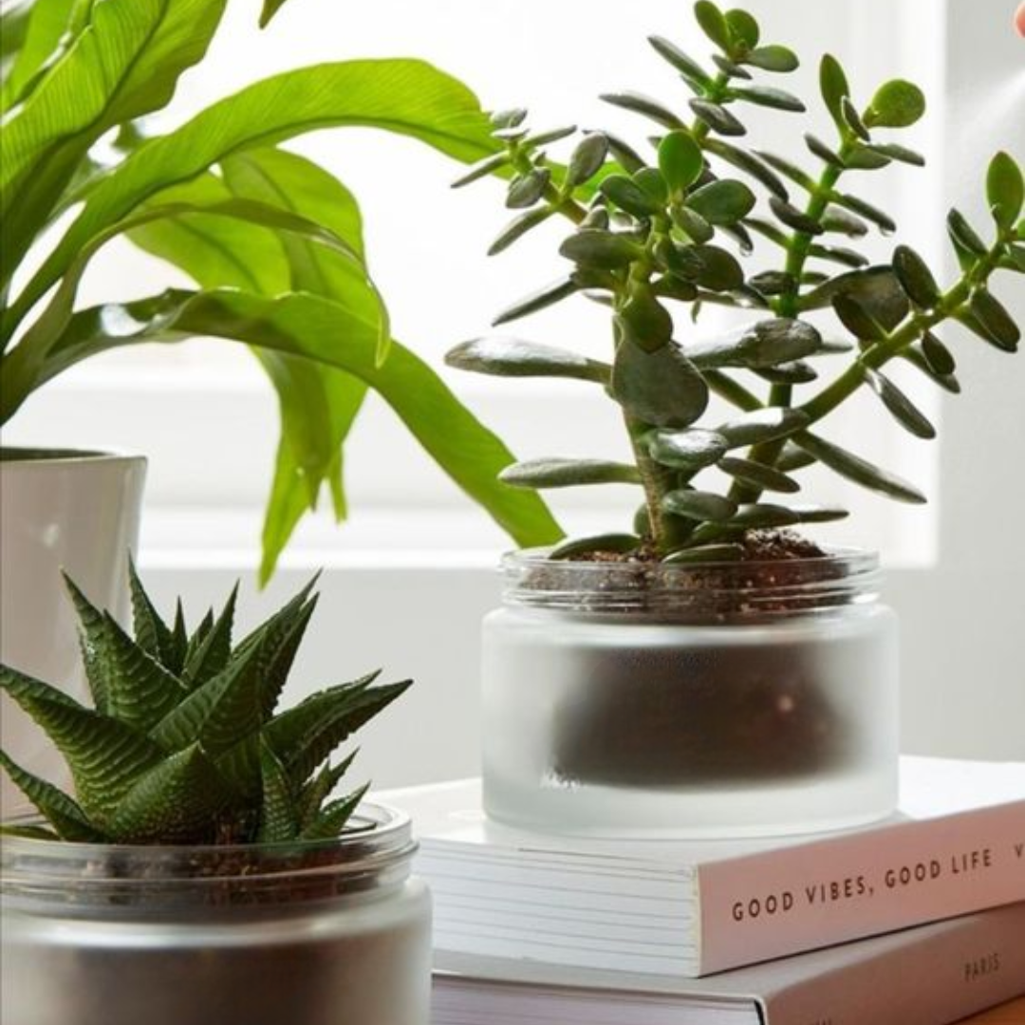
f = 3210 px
The estimate for the length of the glass jar rim at [692, 585] is eight centimetres.
Based on the photo, the length of the frosted glass jar at [689, 698] is estimated at nine centimetres.
The frosted glass jar at [689, 698] appears at a camera distance of seventy centimetres.
